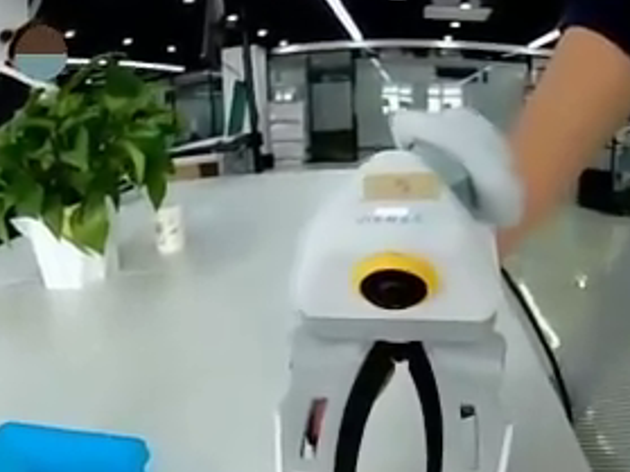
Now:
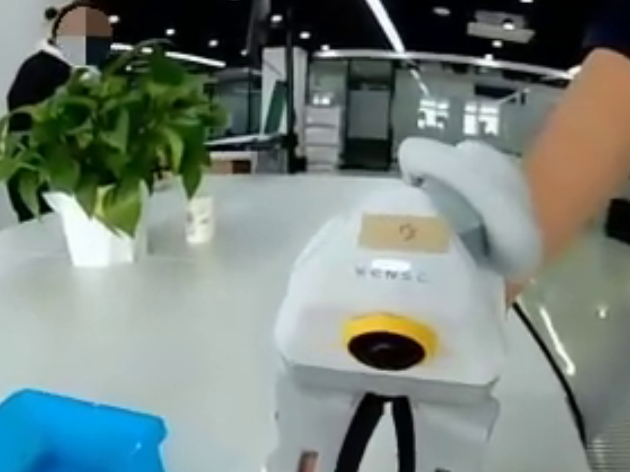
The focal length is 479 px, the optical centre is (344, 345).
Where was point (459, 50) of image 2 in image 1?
[418, 34]
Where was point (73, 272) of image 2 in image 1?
[46, 295]
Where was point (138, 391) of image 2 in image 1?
[120, 413]
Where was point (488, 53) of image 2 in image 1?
[447, 34]
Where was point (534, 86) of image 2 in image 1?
[495, 64]
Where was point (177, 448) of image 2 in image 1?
[162, 468]
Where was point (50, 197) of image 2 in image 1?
[18, 222]
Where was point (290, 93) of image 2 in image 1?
[250, 92]
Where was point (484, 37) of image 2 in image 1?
[441, 19]
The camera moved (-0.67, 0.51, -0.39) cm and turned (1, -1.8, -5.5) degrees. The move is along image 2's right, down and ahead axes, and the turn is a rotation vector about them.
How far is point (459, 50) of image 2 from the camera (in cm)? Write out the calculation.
Same point in image 1: (418, 34)
Lens distortion: too large to triangulate
Depth by eye: about 482.8 cm
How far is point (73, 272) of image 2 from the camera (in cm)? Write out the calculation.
Same point in image 1: (46, 295)
Lens distortion: too large to triangulate
Depth by eye: about 65.2 cm
